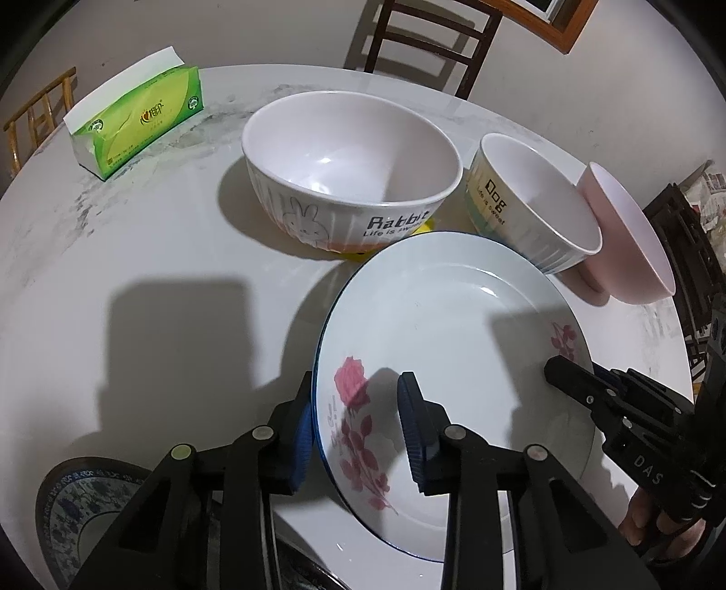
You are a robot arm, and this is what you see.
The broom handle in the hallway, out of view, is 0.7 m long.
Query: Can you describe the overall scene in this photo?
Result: A light, marble-patterned table holds several bowls, plates and a green pack of tissues, with chairs around it. Black gripper jaws reach in from the bottom of the view, and another black gripper device held by a hand is at the right edge of a white plate.
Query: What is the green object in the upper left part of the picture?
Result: It is a pack of tissues.
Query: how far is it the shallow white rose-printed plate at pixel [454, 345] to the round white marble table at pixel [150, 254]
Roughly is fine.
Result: The shallow white rose-printed plate at pixel [454, 345] and the round white marble table at pixel [150, 254] sit about 19 cm from each other.
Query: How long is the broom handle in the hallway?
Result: 0.7 m
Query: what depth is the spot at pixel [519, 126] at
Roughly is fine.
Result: The scene depth at the spot at pixel [519, 126] is 37 cm.
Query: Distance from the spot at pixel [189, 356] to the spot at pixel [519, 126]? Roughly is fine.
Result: The 3D distance between the spot at pixel [519, 126] and the spot at pixel [189, 356] comes to 57 cm.
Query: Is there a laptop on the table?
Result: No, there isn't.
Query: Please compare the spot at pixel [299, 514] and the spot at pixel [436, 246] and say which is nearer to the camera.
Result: Comparing the spot at pixel [299, 514] and the spot at pixel [436, 246], the smaller distance from the camera belongs to the spot at pixel [299, 514].
